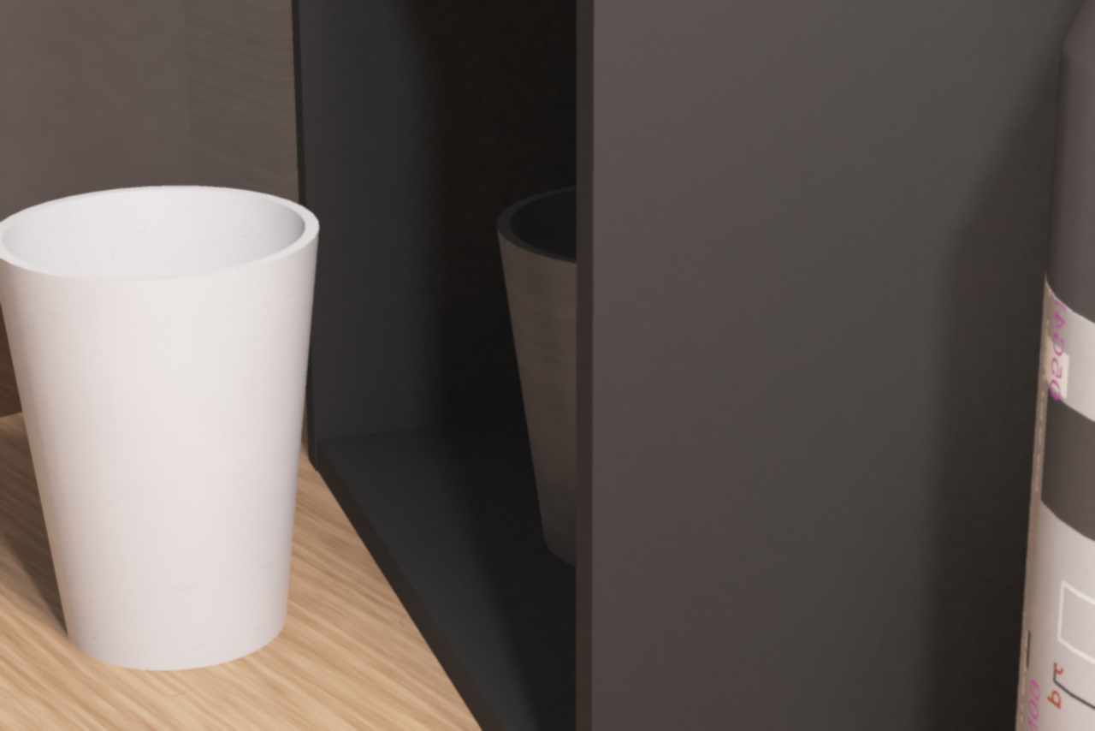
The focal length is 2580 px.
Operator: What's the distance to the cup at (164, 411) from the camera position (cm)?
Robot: Looks like 57.0 cm.
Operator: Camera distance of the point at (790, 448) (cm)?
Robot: It's 48.2 cm away.
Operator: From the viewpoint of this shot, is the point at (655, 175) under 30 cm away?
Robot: No.
